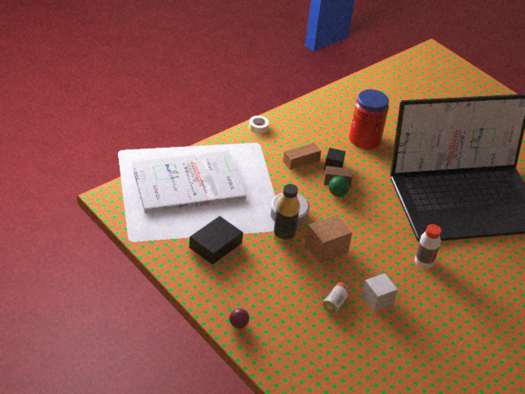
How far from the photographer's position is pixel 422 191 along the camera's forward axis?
2.16 meters

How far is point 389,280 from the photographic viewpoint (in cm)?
189.9

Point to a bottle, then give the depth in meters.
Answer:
(286, 215), 1.957 meters

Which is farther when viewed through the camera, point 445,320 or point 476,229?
point 476,229

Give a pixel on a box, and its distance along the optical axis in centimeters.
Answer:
[216,240], 195.8 centimeters

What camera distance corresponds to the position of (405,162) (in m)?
2.18

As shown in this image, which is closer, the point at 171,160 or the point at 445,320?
the point at 445,320

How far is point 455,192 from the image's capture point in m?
2.17

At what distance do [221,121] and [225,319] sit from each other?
1.69m

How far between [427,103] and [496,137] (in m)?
0.21

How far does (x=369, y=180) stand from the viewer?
2194mm

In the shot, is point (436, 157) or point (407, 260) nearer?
point (407, 260)

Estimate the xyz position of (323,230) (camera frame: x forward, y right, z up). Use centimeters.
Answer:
(196.7, 12.8, -7.0)

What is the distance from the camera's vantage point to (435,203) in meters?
2.13

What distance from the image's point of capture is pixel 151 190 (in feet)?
6.83

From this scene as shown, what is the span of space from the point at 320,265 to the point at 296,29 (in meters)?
2.16

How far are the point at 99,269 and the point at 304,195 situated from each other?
3.195 feet

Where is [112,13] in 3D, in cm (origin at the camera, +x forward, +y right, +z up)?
(392.6, -62.8, 76.9)

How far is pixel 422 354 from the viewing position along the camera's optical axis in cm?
182.8
